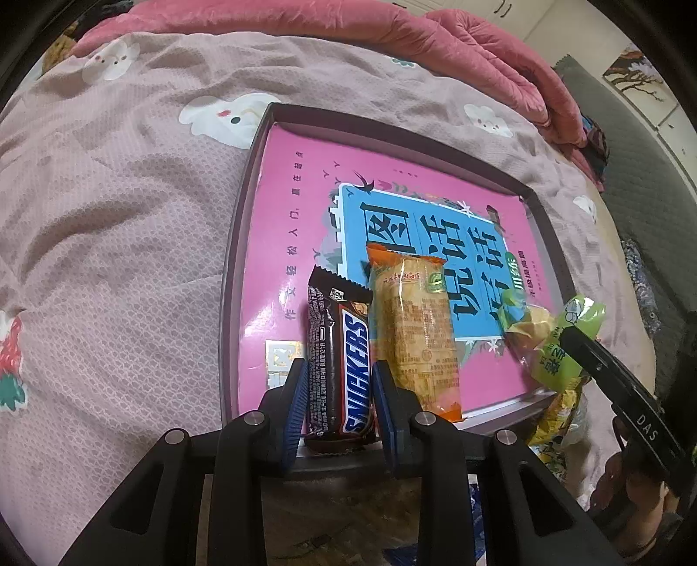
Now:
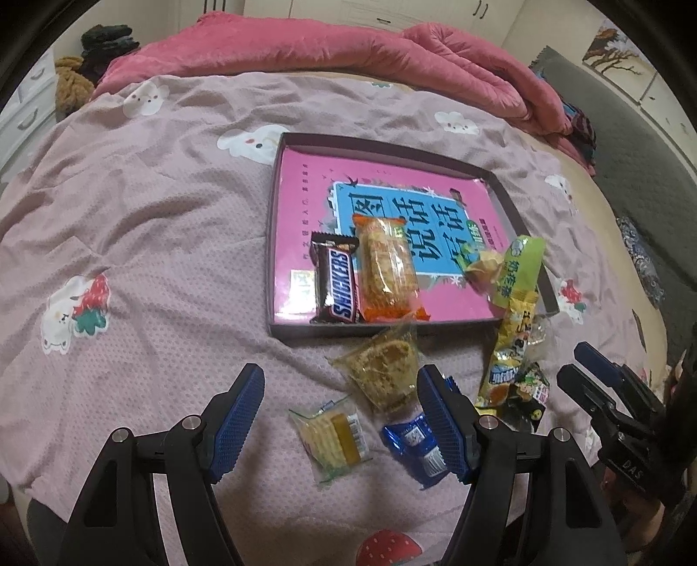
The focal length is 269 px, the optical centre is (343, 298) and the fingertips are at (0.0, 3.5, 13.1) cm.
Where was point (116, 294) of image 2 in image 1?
[28, 361]
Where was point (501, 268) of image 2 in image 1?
[550, 335]
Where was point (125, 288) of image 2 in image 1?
[36, 354]
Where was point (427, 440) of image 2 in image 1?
out of view
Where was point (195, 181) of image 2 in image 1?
[132, 174]
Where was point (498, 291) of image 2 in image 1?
[541, 363]
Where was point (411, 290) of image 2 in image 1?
[450, 385]
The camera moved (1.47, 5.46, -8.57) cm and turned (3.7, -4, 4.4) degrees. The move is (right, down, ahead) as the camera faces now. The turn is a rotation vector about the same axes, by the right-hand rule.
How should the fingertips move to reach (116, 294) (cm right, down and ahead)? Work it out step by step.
In image 1: (28, 361)
Lens distortion: too large to triangulate
Depth by eye ~ 15.7 cm
Right of the camera ~ -18.1 cm
Down from the camera ~ -0.3 cm
Offset = (right, down, depth) - fingertips = (-18.1, -0.3, 15.7) - (0.0, 3.5, 13.1) = (-18.1, -3.8, 2.6) cm
Is that point where the fingertips would close? no
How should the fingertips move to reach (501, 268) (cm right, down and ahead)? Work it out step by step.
In image 1: (550, 335)
Lens distortion: too large to triangulate
Depth by eye ~ 23.2 cm
Right of the camera ~ 15.6 cm
Down from the camera ~ -2.9 cm
Offset = (right, down, depth) - fingertips = (15.6, -2.9, 23.2) - (0.0, 3.5, 13.1) = (15.6, -6.4, 10.1) cm
Is that point where the fingertips would close? no
